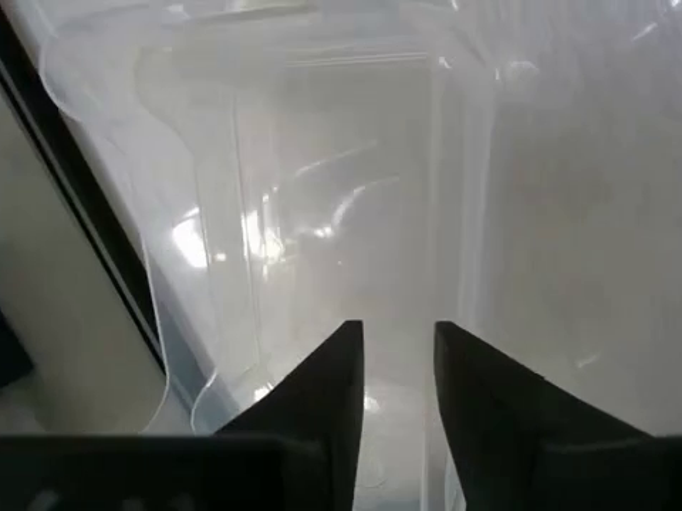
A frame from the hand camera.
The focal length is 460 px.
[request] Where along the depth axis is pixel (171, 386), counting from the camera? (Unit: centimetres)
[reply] ~34.4 cm.
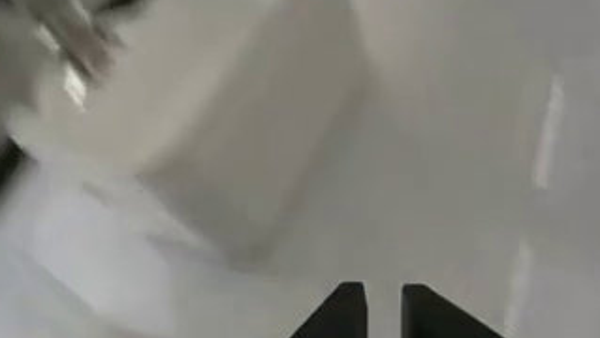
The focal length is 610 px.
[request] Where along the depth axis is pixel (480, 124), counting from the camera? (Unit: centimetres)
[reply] ~35.5 cm.
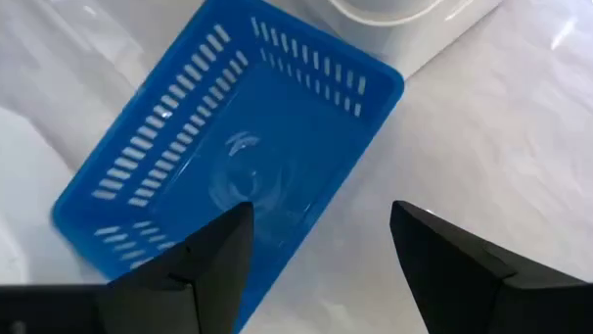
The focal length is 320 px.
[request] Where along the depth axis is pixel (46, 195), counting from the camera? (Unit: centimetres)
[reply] ~23.4 cm.
